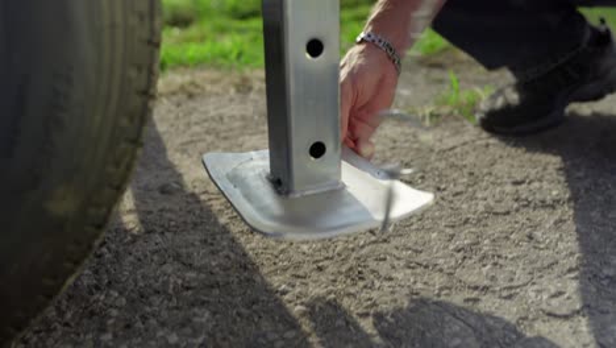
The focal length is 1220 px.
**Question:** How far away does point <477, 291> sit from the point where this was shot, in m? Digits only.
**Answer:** 1.534

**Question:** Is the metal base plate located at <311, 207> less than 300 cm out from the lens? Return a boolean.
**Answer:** True

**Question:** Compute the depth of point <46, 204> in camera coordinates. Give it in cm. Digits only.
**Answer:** 121.7

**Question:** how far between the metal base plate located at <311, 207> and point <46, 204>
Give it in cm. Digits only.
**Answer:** 32.9

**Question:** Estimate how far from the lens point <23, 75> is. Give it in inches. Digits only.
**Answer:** 47.0

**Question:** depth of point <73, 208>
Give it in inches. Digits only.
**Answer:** 48.4

